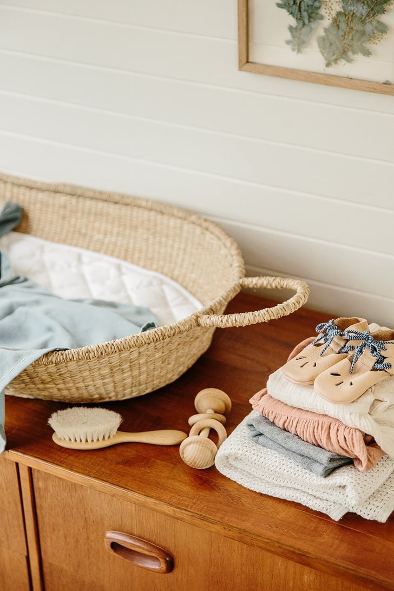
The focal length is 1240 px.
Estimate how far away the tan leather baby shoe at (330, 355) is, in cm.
138.3
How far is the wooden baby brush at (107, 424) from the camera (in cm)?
142.7
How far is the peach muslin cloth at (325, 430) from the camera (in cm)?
132.6
